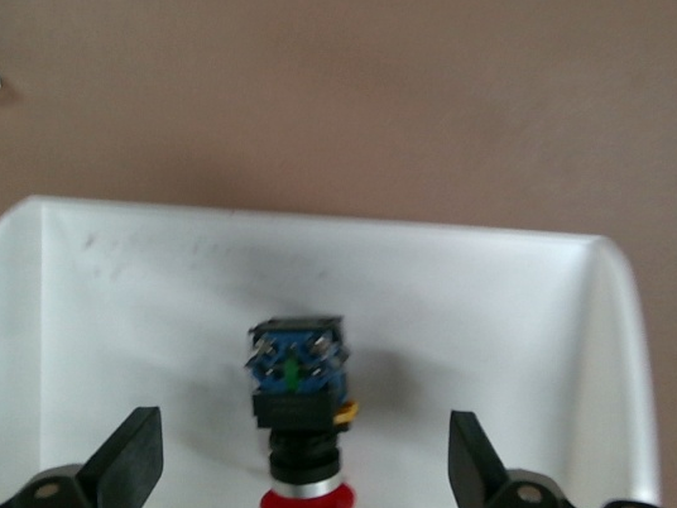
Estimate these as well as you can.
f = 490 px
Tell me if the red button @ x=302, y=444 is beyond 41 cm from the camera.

No

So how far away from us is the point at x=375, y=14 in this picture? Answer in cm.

Approximately 32.5 cm

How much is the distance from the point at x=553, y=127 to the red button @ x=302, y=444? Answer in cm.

Approximately 25.3 cm

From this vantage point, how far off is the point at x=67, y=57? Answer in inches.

Approximately 14.5 in

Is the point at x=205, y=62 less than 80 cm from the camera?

Yes

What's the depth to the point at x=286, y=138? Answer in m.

Approximately 0.347 m

